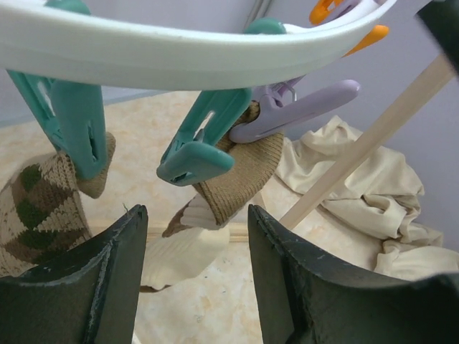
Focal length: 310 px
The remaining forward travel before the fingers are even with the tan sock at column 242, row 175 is six millimetres.
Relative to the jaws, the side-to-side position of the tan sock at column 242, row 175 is twenty millimetres to the right.
